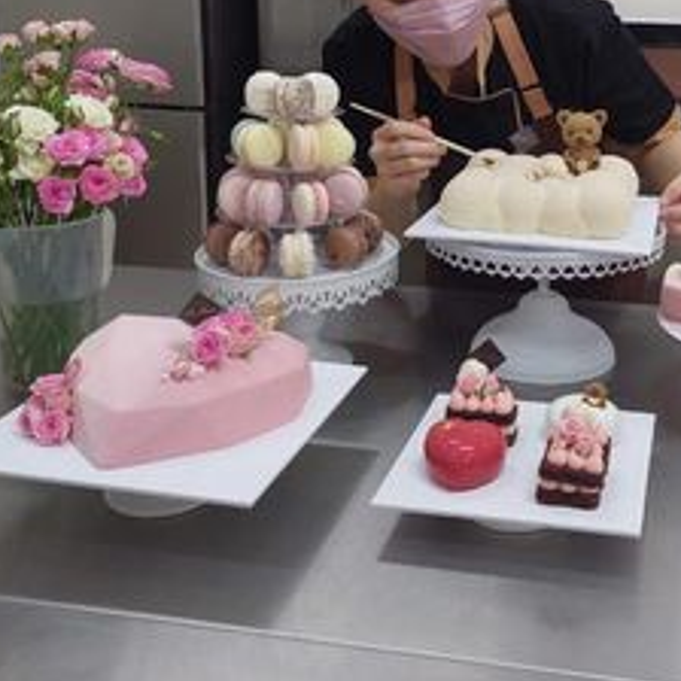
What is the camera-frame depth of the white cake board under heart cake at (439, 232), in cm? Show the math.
Edges: (405, 237), (660, 224)
Real span across the view ≈ 24.7 cm
Apparent span = √((660 − 405)² + (237 − 224)²) = 255 px
Focal length ≈ 1090 px
Depth = focal length × real span ÷ apparent span = 1090 × 24.7 ÷ 255 = 105.6 cm
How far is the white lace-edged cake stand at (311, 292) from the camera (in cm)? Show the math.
Edges: (198, 291), (398, 275)
Real span across the view ≈ 19.2 cm
Apparent span = √((398 − 198)² + (291 − 275)²) = 201 px
Depth = focal length × real span ÷ apparent span = 1090 × 19.2 ÷ 201 = 104.1 cm
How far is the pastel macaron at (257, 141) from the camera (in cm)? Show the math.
Edges: (231, 144), (283, 144)
Real span across the view ≈ 5.0 cm
Apparent span = 283 − 231 = 52 px
Depth = focal length × real span ÷ apparent span = 1090 × 5.0 ÷ 52 = 104.8 cm
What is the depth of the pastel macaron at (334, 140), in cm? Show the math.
Edges: (336, 117), (336, 169)
Real span across the view ≈ 5.1 cm
Apparent span = 169 − 117 = 52 px
Depth = focal length × real span ÷ apparent span = 1090 × 5.1 ÷ 52 = 106.9 cm
